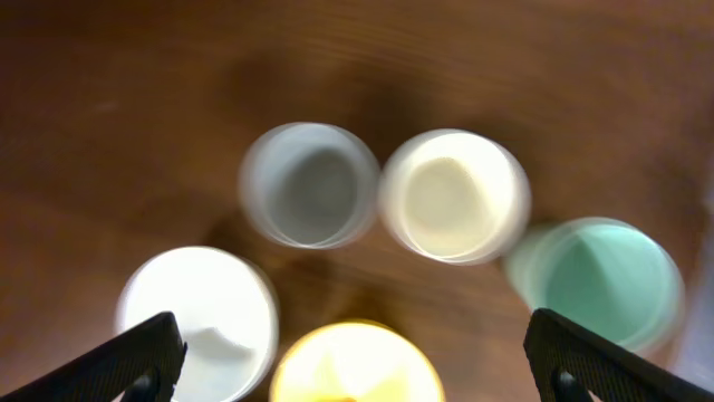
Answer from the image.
How much left-right adjustment before the fingers are lined up with the mint cup at [591, 271]?
[A] 17.5 cm right
[B] 17.5 cm left

A

The mint cup at [591, 271] is how far from the camera?
[A] 26.9 cm
[B] 15.9 cm
[C] 5.6 cm
[D] 9.4 cm

A

